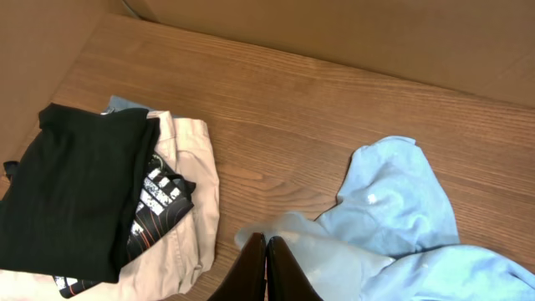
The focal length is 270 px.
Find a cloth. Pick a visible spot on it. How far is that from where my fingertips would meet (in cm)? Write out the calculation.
Where the fingertips would meet: pixel (265, 247), depth: about 9.5 cm
Cloth: pixel (69, 203), depth: about 32.3 cm
Forward = object depth - fingertip depth = 32.3 - 9.5 = 22.8 cm
Right of the fingertips: about -23.8 cm
Down from the fingertips: about 2.9 cm
Straight-line distance = sqrt(forward^2 + right^2 + down^2) = sqrt(22.8^2 + (-23.8)^2 + 2.9^2) = 33.1 cm
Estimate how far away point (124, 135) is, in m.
0.369
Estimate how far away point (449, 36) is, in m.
0.392
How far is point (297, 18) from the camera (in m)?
0.465
